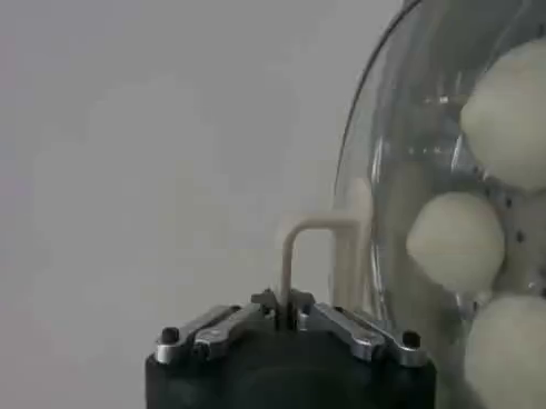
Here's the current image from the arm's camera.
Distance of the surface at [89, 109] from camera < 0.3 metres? nope
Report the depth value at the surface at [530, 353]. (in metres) 0.178 metres
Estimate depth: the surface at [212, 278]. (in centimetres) 49.4 centimetres
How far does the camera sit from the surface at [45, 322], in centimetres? 49.4 centimetres
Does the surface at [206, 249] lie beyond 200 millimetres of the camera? yep
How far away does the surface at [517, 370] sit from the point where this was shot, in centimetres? 18.1 centimetres
